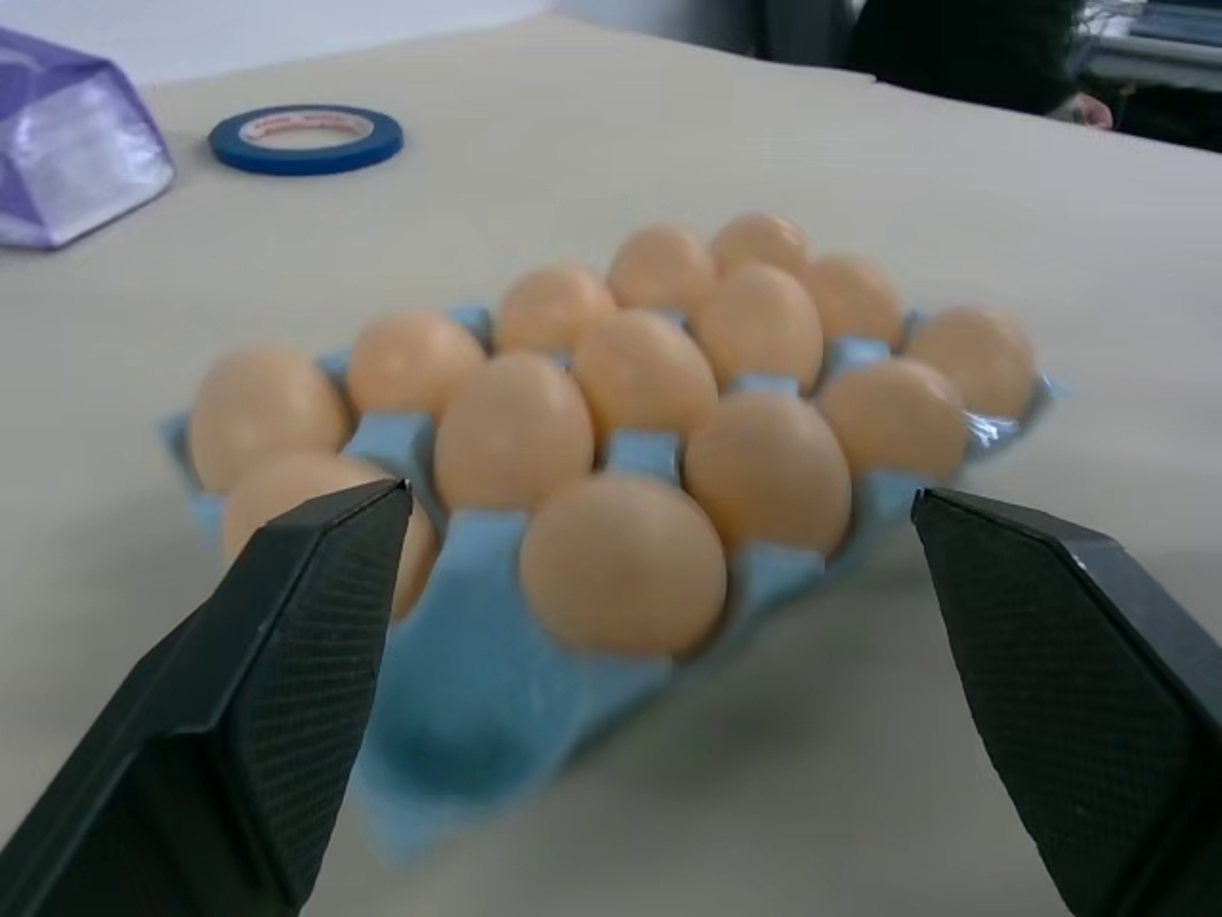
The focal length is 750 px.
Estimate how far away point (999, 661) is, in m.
0.082
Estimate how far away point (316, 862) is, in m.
0.071
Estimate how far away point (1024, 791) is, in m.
0.076
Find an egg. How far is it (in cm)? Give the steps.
Location: (621, 562)
Opposite edges: (520, 565), (724, 565)
Size in pixels = 724 − 520 = 204 px
Real size ≈ 4.1 cm
Distance from the camera = focal length × real size ÷ size in pixels = 750 × 4.1 ÷ 204 = 15.1 cm
